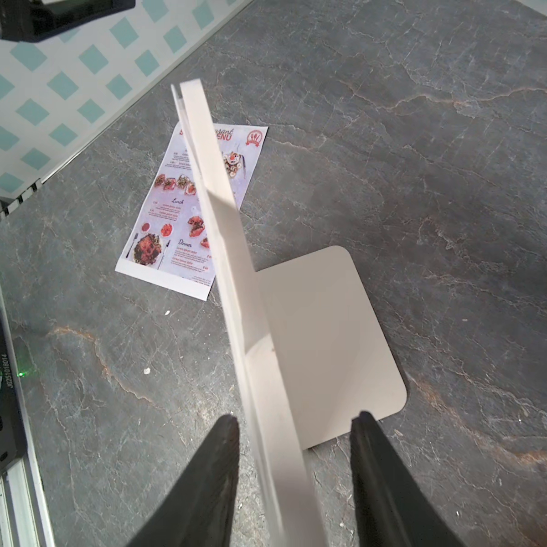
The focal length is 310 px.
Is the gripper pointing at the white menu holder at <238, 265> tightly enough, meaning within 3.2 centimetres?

No

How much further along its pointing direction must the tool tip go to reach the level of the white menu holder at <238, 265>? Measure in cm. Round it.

2 centimetres

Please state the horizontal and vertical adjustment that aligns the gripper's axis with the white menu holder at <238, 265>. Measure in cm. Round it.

Left: 2 centimetres, up: 5 centimetres

